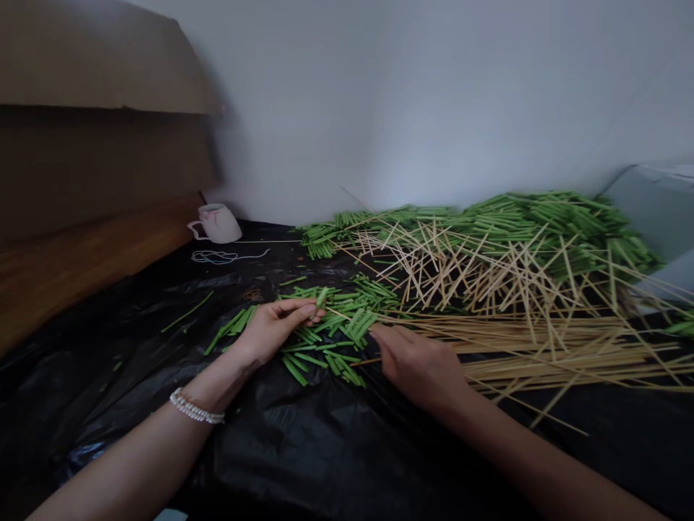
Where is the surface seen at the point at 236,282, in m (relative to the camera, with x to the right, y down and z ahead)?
(-0.229, 0.061, 0.441)

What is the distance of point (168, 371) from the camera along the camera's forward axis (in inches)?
10.70

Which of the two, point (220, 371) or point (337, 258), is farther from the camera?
point (337, 258)

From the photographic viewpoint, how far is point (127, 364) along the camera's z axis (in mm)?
280

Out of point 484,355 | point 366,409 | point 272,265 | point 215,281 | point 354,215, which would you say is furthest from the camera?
point 354,215

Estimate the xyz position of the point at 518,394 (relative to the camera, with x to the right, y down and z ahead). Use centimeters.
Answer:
(19.0, 19.8, 27.2)

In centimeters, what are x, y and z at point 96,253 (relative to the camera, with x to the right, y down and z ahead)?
(-44.0, -1.6, 34.7)

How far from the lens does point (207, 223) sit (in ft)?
1.74

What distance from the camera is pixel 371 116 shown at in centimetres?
43.8

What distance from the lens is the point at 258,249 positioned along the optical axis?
1.856ft

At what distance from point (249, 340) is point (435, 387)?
196mm

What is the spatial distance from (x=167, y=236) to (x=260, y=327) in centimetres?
44.9

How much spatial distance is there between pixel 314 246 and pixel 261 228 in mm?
217

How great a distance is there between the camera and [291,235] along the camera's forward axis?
61.5cm

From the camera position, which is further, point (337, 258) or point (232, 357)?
point (337, 258)

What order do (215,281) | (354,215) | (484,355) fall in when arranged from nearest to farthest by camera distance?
(484,355) < (215,281) < (354,215)

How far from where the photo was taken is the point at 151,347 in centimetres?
30.5

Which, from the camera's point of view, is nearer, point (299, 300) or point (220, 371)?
point (220, 371)

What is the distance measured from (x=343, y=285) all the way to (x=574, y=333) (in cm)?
34.1

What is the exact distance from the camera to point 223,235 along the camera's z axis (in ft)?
1.85

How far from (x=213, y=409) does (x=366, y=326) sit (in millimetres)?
199

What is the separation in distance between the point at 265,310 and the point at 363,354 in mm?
154

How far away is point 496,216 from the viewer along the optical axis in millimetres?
392
